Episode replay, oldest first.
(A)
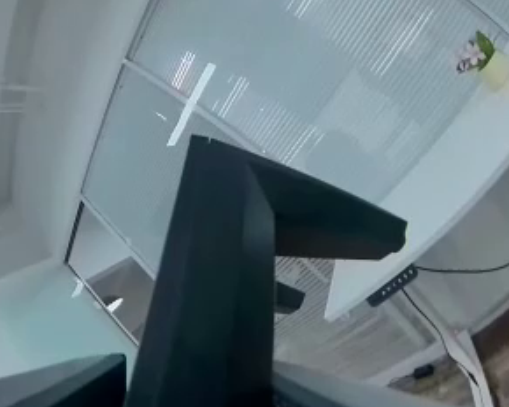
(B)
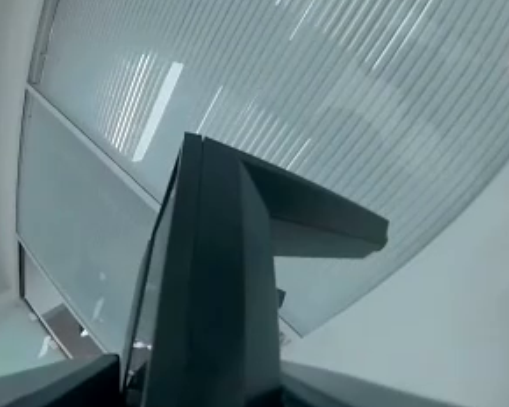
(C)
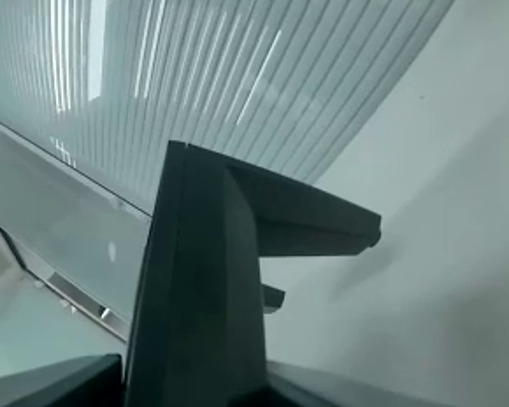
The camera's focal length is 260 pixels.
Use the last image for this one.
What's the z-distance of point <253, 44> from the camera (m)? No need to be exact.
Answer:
approx. 0.4m
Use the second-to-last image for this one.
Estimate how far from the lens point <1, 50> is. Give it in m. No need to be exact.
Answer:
approx. 0.9m
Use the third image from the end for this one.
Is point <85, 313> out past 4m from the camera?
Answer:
no
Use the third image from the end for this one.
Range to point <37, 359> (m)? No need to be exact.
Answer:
approx. 1.4m
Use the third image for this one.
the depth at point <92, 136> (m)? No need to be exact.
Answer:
approx. 0.6m
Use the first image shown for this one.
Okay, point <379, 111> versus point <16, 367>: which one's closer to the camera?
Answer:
point <379, 111>
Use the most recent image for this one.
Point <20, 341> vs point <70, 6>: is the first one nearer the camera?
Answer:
no
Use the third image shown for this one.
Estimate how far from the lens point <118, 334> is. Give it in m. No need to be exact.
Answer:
approx. 1.9m
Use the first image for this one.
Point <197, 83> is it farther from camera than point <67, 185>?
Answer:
no
